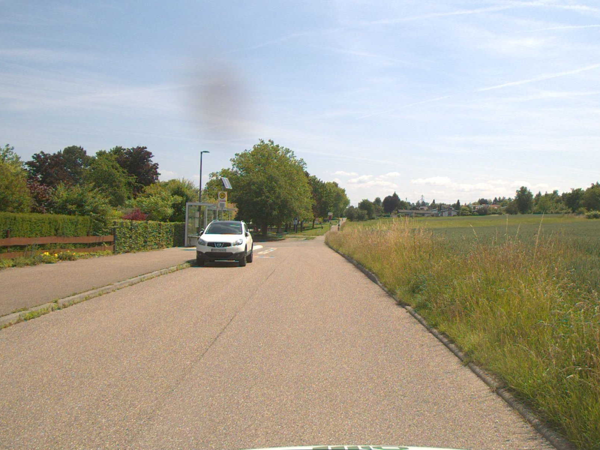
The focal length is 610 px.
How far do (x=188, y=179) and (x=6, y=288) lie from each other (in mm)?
30489

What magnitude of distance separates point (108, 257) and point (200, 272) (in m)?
5.43

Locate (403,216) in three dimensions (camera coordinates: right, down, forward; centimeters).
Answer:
(268, -19, 1555)

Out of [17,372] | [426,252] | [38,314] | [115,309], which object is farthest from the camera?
[426,252]

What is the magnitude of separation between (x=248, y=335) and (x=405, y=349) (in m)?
2.19

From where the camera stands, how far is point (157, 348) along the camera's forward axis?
7478 mm

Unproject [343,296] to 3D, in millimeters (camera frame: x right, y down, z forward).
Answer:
(921, 1441, 12866)

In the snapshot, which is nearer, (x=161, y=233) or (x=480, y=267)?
(x=480, y=267)

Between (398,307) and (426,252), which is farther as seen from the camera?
(426,252)

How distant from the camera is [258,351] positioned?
7.28 metres

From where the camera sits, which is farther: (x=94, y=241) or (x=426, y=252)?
(x=94, y=241)

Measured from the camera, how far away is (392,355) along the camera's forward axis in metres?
7.06

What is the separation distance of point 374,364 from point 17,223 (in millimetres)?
13465

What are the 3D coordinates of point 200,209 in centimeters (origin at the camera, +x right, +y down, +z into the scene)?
(-656, -94, 4014)

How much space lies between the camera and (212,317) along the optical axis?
990cm

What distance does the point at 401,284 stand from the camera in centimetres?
1268

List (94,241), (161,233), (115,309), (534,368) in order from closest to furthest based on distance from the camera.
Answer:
(534,368)
(115,309)
(94,241)
(161,233)

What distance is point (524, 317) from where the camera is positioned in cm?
652

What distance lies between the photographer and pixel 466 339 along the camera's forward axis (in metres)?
7.21

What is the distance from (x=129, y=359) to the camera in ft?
22.4

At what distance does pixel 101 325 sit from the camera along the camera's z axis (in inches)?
352

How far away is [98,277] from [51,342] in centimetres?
755

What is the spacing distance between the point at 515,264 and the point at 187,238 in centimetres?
2985
